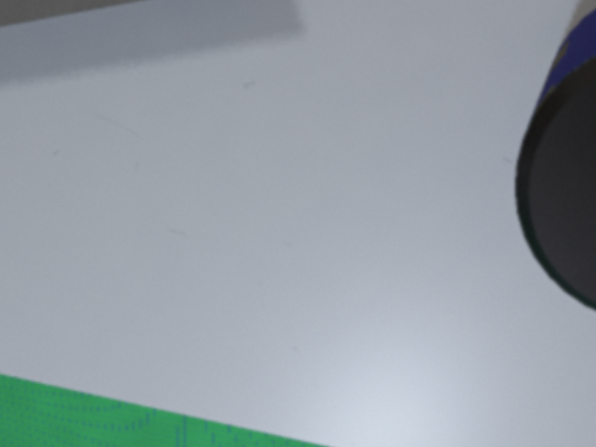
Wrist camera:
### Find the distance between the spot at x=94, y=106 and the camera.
roughly 0.367 m

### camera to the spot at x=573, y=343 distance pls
roughly 0.333 m

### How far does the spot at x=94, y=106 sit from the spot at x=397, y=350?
roughly 0.154 m

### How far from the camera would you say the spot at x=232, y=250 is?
roughly 0.370 m

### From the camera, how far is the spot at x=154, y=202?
roughly 0.374 m

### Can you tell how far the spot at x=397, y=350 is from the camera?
roughly 0.361 m

